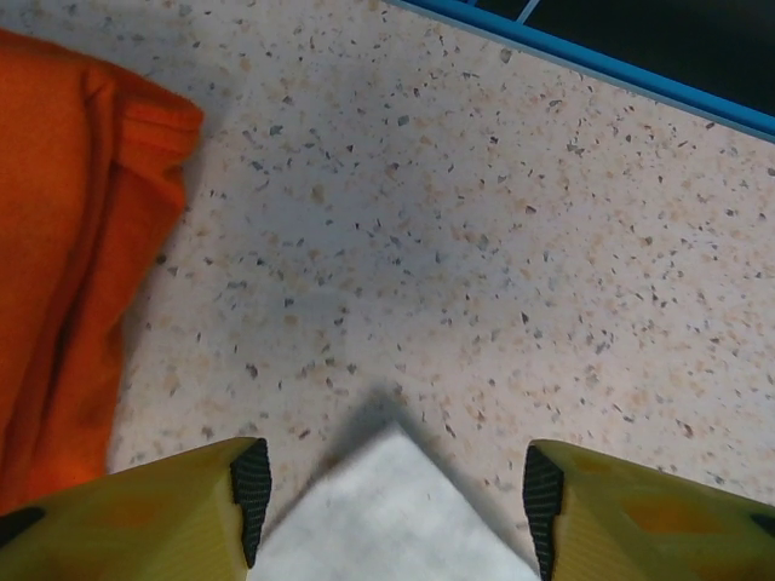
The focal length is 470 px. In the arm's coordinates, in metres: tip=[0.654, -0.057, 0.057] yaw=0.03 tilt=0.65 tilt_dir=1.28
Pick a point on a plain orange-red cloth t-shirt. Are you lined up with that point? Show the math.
Plain orange-red cloth t-shirt: at (95, 139)
Spot straight below the gripper: (364, 434)
Error right in the image ≈ -0.063 m
Error up in the image ≈ 0.066 m
Image right, in the arm's axes = (cos(yaw), sin(yaw)) = (cos(0.03), sin(0.03)) = (1.000, 0.030)
Image up, in the arm's axes = (-sin(yaw), cos(yaw)) = (-0.030, 1.000)
Move = error right × image right + error up × image up = -0.063 × (1.000, 0.030) + 0.066 × (-0.030, 1.000) = (-0.065, 0.064) m
Target = tip + move = (0.654, -0.057) + (-0.065, 0.064) = (0.589, 0.007) m
Distance to move = √((-0.065)² + 0.064²) = 0.091 m
Lined up (within 0.02 m)? 0.091 ≥ 0.02, so no
